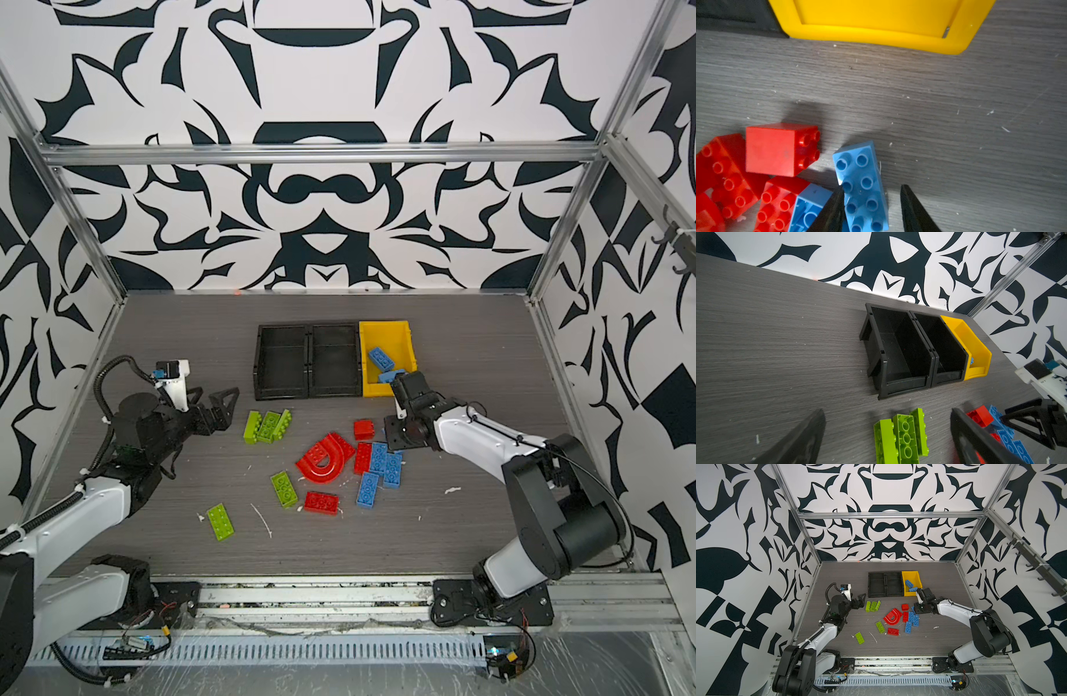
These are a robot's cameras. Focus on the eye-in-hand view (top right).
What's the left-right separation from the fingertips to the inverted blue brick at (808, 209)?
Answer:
5.7 cm to the left.
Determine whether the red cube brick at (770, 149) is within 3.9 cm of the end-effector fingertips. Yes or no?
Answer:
No.
